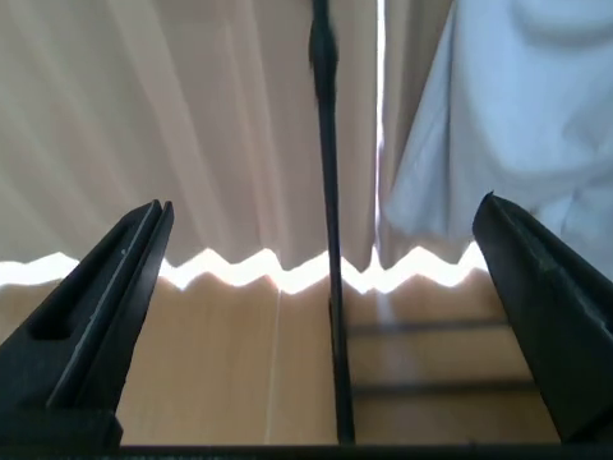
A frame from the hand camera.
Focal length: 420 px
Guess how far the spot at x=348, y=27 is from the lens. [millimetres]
735
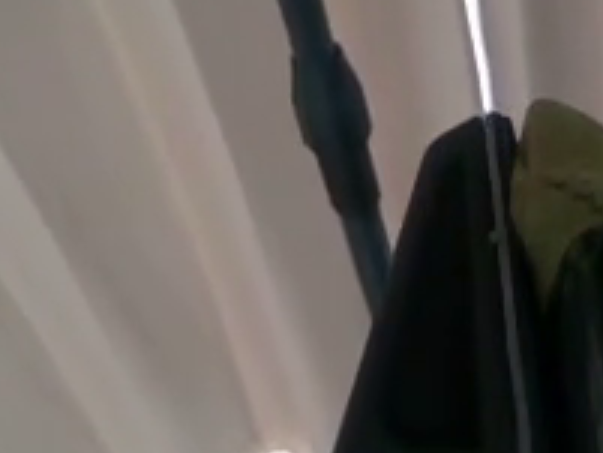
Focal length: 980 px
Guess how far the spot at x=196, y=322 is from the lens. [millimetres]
1077
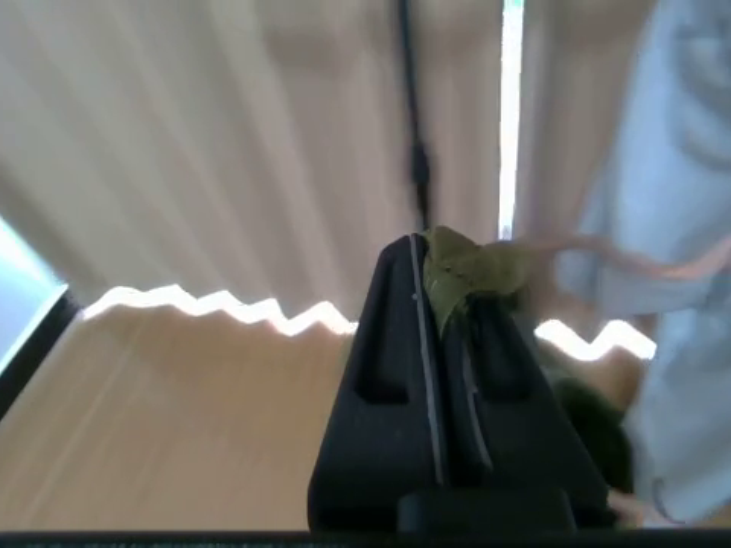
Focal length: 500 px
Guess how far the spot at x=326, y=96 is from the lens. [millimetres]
888
